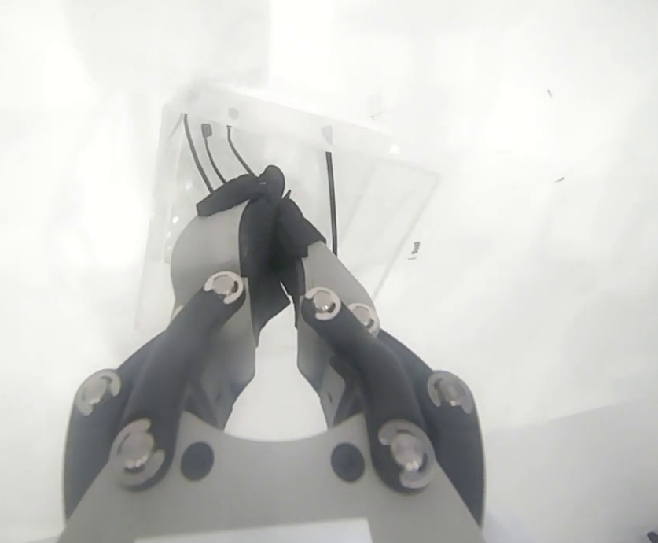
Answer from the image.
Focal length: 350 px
* **depth at the spot at pixel (x=239, y=182):** 119 millimetres
* **the spot at pixel (x=502, y=234) observed depth:** 203 millimetres
* **distance between the spot at pixel (x=163, y=447) and the spot at pixel (x=23, y=215):** 141 millimetres
* **estimated depth of the spot at pixel (x=23, y=215):** 136 millimetres
* **depth at the spot at pixel (x=192, y=264):** 104 millimetres
